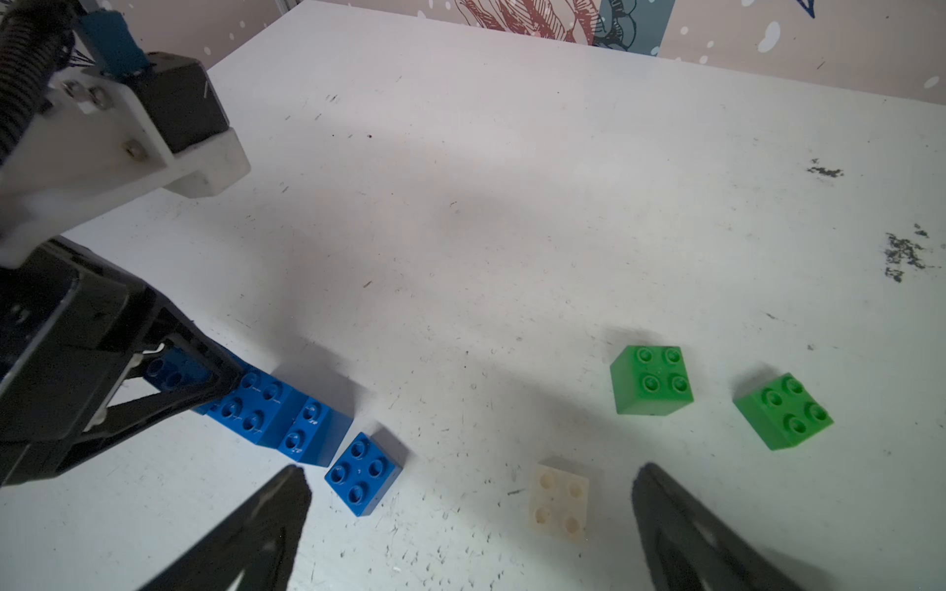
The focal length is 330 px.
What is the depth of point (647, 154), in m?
0.342
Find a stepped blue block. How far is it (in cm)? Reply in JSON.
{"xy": [310, 444], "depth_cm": 19.3}
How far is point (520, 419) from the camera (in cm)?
22.8
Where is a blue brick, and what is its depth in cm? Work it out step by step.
Pixel: (362, 475)
Edges: (339, 458), (384, 493)
Size in the image = √((384 - 339)² + (493 - 458)²) = 57 px
Actual size ≈ 3.5 cm
Depth = focal length × actual size / size in the image = 330 × 3.5 / 57 = 20.3 cm
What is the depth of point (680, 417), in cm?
22.1
